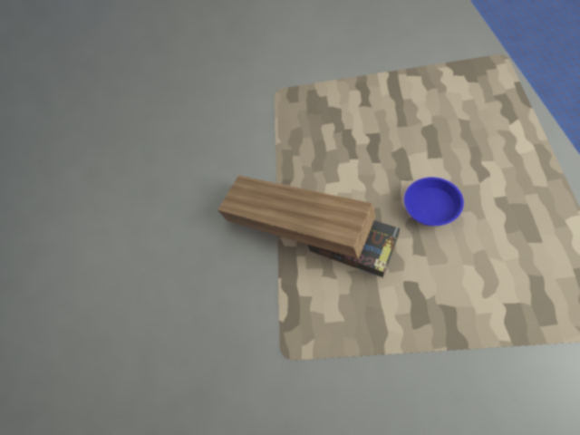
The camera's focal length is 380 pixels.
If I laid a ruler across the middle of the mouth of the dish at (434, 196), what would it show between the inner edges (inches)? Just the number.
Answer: 2.3
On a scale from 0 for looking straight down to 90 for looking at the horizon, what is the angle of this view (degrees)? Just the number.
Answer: 30
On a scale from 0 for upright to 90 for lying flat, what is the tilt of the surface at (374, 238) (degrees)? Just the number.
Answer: 90
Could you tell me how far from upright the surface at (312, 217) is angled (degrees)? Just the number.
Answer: 80
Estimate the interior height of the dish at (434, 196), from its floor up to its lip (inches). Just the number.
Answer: 0.4
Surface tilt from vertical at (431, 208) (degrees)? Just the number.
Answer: 90
